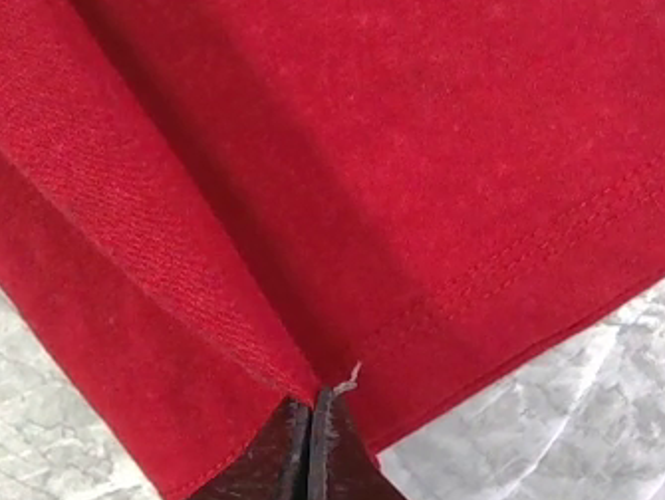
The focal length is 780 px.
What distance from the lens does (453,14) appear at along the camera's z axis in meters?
0.176

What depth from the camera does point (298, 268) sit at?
0.187 metres

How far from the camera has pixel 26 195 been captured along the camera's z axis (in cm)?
17.8

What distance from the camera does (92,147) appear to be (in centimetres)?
15.8

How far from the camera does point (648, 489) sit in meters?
0.201

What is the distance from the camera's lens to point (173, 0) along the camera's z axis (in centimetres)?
17.6

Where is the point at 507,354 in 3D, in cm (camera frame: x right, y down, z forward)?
(4.3, 2.6, 19.1)

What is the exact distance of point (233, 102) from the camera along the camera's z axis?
0.590 ft

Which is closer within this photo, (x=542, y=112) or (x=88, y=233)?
(x=88, y=233)

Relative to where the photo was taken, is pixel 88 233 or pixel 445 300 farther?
pixel 445 300

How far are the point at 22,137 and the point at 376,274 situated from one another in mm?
83

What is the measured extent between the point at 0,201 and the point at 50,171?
0.032 meters

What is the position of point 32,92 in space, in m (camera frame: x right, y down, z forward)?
(-0.059, -0.031, 0.157)

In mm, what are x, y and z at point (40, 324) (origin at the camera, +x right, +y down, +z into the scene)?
(-70, 18, 187)

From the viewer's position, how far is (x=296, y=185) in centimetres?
18.3

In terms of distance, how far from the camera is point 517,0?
0.576 ft

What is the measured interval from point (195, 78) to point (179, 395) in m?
0.074

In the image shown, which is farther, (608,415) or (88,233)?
(608,415)

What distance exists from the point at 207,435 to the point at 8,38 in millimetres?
98

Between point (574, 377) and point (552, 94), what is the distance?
0.070 metres
